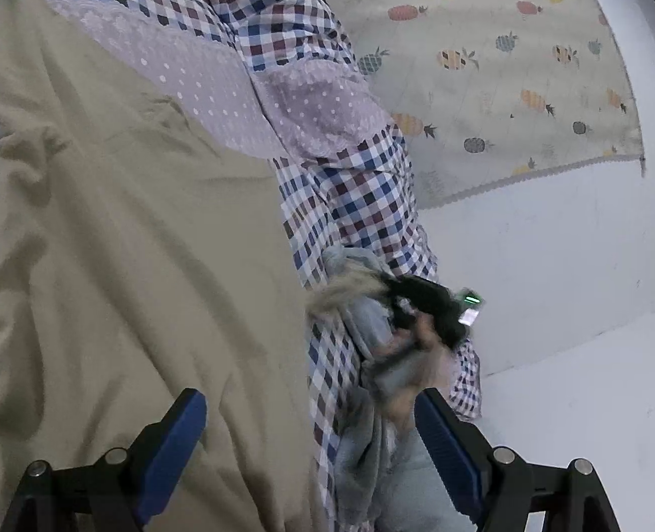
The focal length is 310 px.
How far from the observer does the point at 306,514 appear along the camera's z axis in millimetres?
186

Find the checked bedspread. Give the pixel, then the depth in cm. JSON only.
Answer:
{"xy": [354, 198], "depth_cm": 69.9}

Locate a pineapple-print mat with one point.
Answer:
[489,72]

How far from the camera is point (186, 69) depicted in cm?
29.2

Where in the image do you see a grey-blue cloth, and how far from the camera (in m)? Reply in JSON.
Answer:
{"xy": [364, 454], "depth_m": 0.377}

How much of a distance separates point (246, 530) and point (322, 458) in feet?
0.67

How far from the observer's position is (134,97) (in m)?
0.20

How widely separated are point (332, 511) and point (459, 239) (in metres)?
1.19

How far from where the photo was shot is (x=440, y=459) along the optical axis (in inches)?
3.13

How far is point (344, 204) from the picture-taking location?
27.91 inches

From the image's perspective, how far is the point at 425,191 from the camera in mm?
1180

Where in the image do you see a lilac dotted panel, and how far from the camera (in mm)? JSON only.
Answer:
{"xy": [213, 93], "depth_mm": 349}

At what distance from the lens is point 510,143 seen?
104.8cm

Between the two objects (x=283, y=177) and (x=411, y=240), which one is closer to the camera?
(x=283, y=177)

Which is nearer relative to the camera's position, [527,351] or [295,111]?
[295,111]

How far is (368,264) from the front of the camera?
0.76 meters

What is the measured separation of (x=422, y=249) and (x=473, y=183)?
1.734ft

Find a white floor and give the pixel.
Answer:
(590, 413)

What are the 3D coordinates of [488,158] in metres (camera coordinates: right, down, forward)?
(0.658, -0.461, 1.089)

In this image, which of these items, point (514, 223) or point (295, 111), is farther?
point (514, 223)

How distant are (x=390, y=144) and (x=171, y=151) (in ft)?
1.99

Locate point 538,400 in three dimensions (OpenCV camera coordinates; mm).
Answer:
(1181, 679, 1278)

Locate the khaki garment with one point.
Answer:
(123,273)
